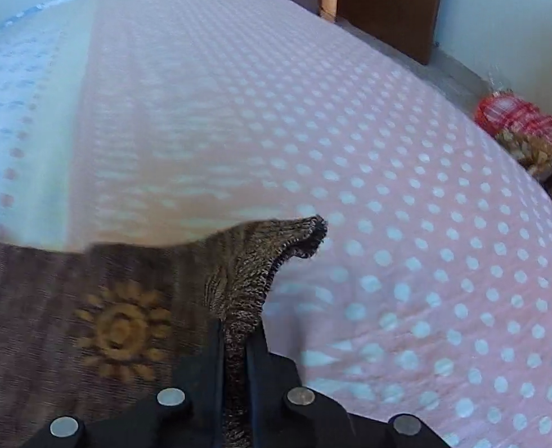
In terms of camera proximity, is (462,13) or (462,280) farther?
(462,13)

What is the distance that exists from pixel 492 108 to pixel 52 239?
159.9 cm

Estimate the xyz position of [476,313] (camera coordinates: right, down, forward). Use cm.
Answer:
(12.0, 5.0, 17.2)

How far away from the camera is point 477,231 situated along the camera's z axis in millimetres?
213

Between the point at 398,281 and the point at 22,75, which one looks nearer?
the point at 398,281

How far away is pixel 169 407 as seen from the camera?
0.210 feet

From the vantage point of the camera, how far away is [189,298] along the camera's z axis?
0.544 feet

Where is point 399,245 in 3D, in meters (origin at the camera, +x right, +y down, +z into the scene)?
(0.076, 0.013, 0.202)

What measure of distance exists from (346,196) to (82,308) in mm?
177

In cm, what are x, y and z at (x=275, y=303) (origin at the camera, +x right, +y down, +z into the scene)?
(0.0, 4.1, 17.4)

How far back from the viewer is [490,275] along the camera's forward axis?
189 millimetres

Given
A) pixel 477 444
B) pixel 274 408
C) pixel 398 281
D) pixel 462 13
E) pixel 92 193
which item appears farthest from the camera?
pixel 462 13

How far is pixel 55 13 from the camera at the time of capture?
631 millimetres

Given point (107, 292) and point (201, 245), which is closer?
point (107, 292)

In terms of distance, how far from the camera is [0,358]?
13.4 cm

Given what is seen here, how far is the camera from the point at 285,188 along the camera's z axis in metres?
0.230

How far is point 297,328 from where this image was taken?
165mm

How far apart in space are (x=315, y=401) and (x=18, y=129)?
375mm

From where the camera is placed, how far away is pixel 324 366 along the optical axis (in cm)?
15.3

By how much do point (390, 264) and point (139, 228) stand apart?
0.155m

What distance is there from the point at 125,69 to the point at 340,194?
30.3cm

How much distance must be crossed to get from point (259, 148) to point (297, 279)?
4.60 inches

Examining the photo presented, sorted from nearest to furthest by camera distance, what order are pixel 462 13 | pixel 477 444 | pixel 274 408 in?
pixel 274 408 < pixel 477 444 < pixel 462 13
